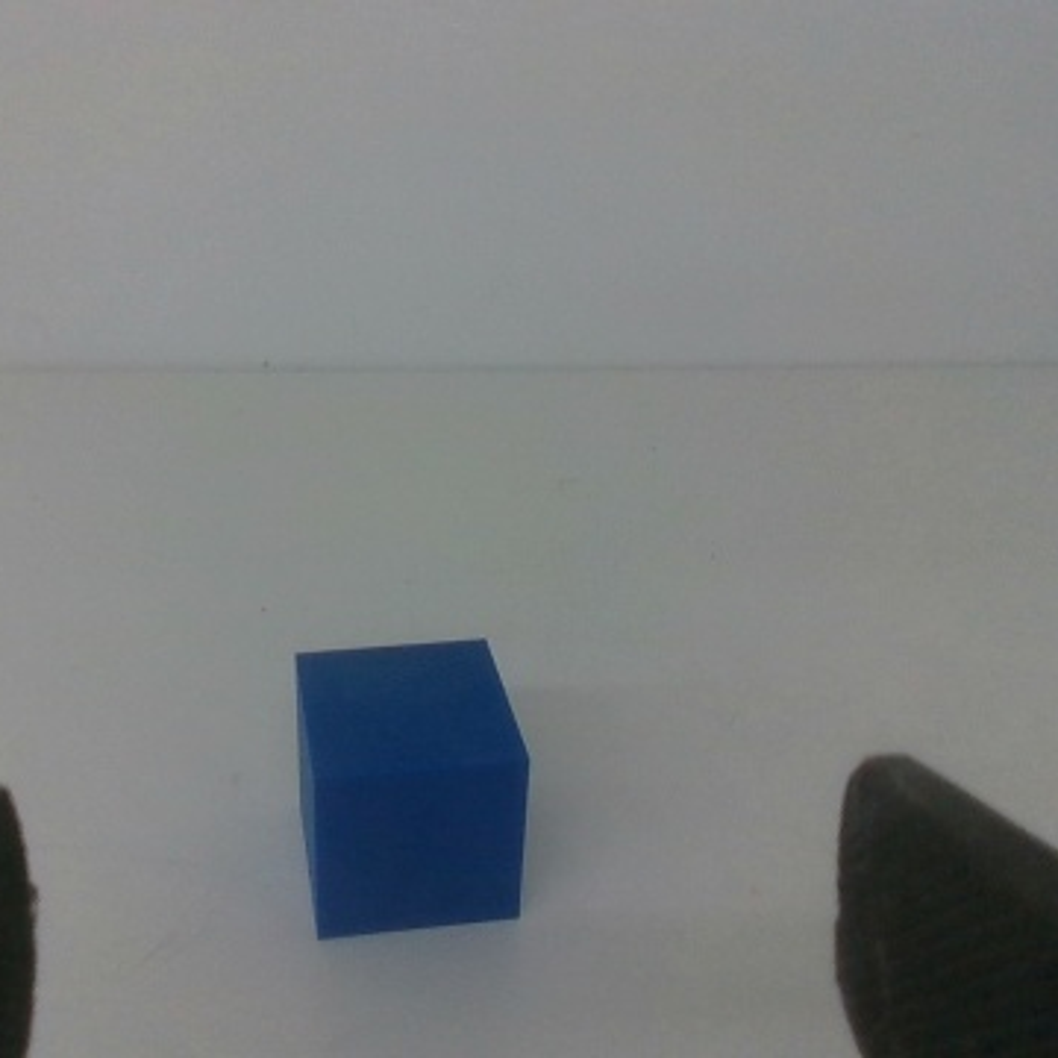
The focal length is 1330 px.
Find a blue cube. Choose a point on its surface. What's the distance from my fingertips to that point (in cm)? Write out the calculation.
Where the fingertips would meet: at (446, 876), depth ≈ 11.9 cm
Blue cube: at (412, 750), depth ≈ 31.1 cm
Ahead = object depth - fingertip depth = 31.1 - 11.9 = 19.2 cm
Right of the fingertips ≈ -0.1 cm
Down from the fingertips ≈ 2.1 cm
Straight-line distance = √(ahead² + right² + down²) = √(19.2² + (-0.1)² + 2.1²) = 19.3 cm
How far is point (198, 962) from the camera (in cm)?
32.6
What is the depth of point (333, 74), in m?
0.573
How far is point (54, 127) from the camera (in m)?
0.582
